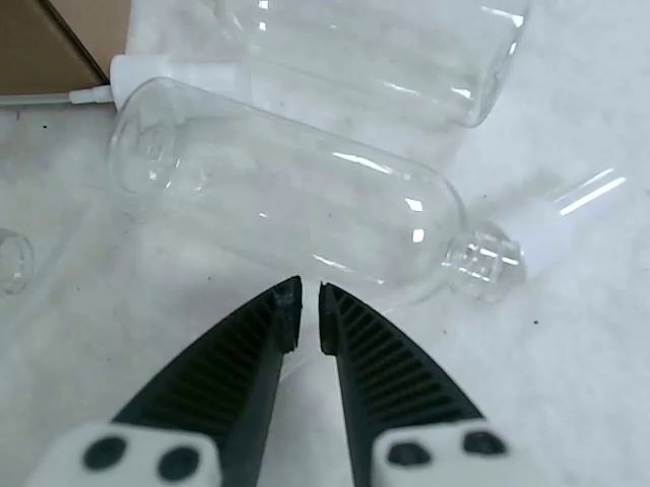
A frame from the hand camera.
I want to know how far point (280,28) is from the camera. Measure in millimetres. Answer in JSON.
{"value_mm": 176}
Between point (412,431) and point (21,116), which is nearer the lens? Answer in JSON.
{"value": "point (412,431)"}
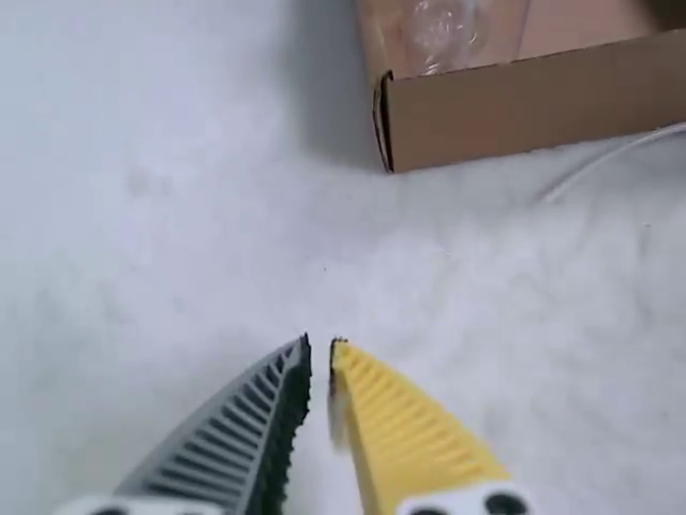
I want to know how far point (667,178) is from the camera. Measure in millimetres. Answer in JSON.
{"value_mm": 180}
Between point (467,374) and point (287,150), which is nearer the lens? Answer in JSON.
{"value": "point (467,374)"}
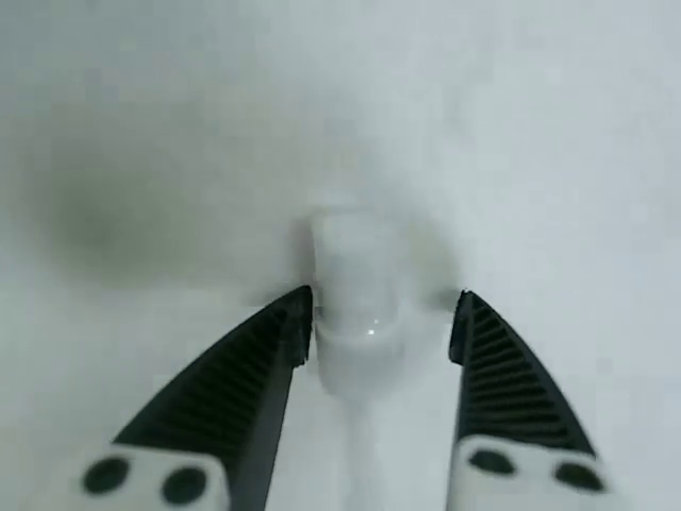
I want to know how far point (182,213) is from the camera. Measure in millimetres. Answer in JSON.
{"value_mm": 125}
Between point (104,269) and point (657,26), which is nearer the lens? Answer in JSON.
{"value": "point (657,26)"}
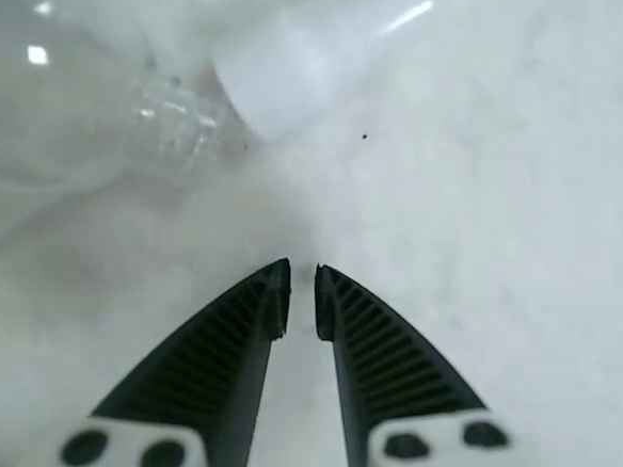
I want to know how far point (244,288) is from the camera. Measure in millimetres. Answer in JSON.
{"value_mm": 119}
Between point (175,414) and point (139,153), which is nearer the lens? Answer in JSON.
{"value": "point (175,414)"}
